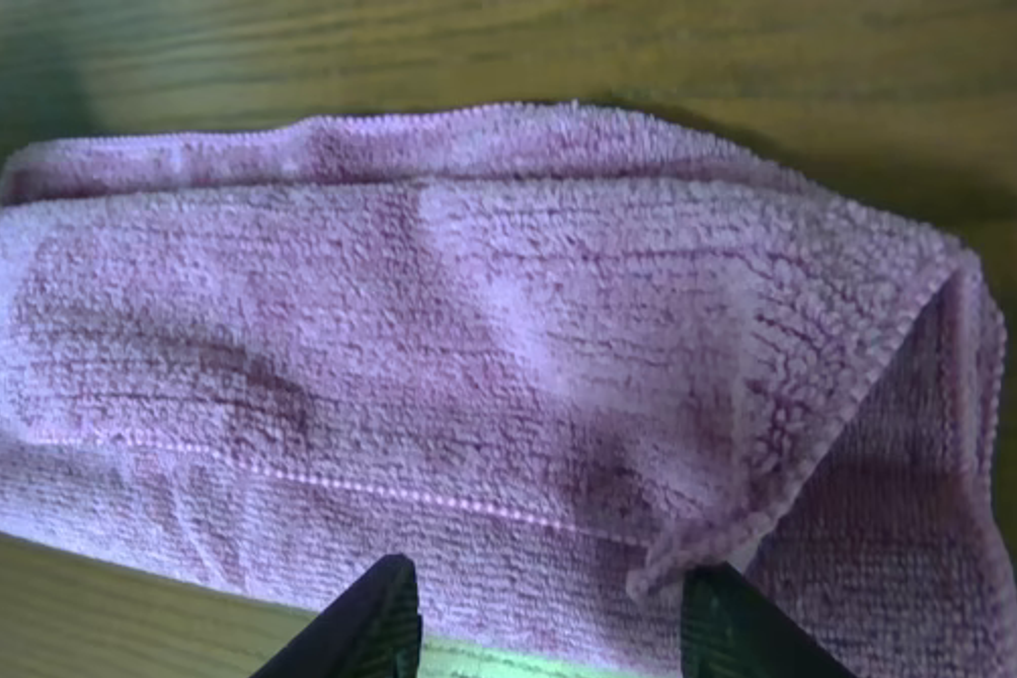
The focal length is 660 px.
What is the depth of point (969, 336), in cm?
10.3
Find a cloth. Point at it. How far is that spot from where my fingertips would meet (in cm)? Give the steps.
Where the fingertips would meet: at (539, 602), depth ~ 9.5 cm
Cloth: at (466, 347), depth ~ 12.9 cm
Ahead = object depth - fingertip depth = 12.9 - 9.5 = 3.4 cm
Right of the fingertips ~ -1.4 cm
Down from the fingertips ~ -3.8 cm
Total distance = sqrt(ahead**2 + right**2 + down**2) = sqrt(3.4**2 + (-1.4)**2 + (-3.8)**2) = 5.3 cm
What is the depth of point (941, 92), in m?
0.126
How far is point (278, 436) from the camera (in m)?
0.140
